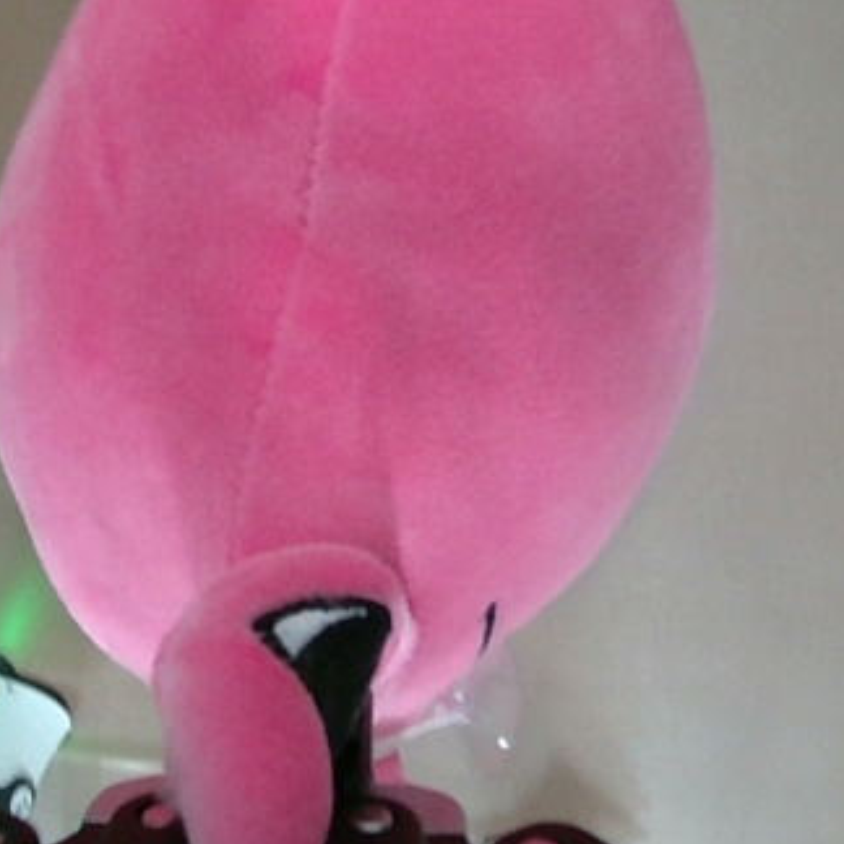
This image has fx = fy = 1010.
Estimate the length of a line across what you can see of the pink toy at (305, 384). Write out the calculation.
Actual size ≈ 11.9 cm
Edge pixels: (3, 188), (584, 565)
Size in pixels = √((584 - 3)² + (565 - 188)²) = 693 px
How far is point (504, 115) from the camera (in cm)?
16.2
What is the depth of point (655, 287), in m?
0.175
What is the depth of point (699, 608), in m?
0.802
